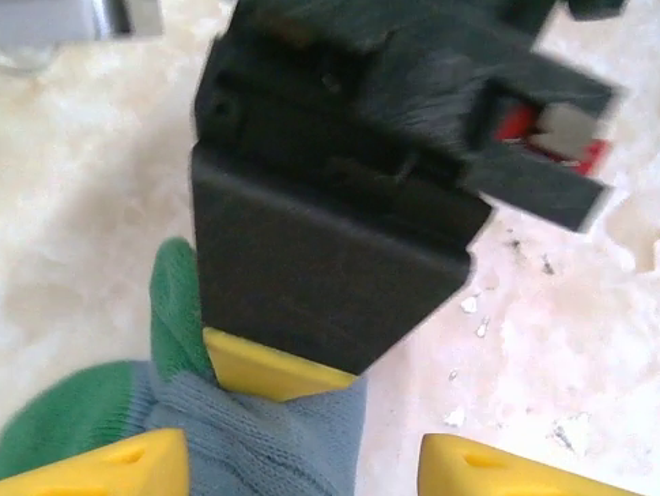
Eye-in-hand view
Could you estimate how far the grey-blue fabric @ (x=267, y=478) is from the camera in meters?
The depth is 0.123 m.
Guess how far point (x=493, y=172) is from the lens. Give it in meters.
It's roughly 0.084 m from the lens.
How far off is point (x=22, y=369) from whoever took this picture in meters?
I'd say 0.167 m.
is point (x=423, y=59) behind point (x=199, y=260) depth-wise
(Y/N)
N
